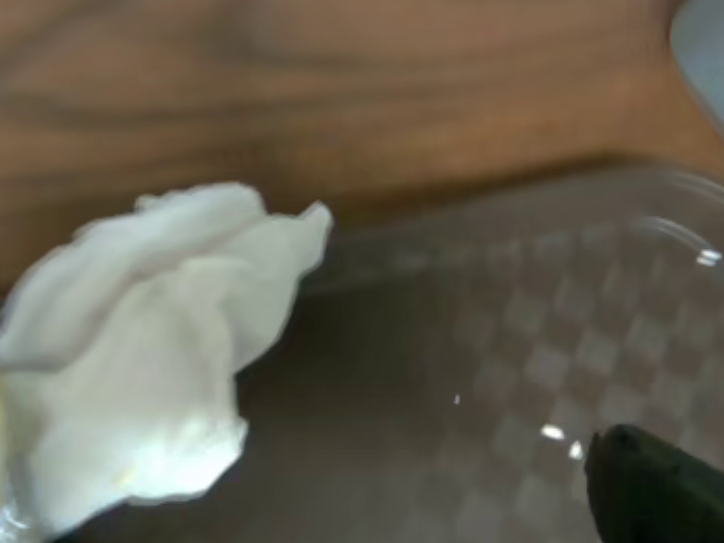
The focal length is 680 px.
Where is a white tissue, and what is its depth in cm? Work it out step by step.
Pixel: (150, 306)
Opposite edges: (135, 212), (210, 483)
Size in the image = sqrt((210 - 135)^2 + (483 - 212)^2) = 281 px
Physical size: about 7.5 cm
Distance = focal length * physical size / size in the image = 680 * 7.5 / 281 = 18.1 cm
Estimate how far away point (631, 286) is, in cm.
21.8
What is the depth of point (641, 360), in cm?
20.9
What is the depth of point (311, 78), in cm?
24.3
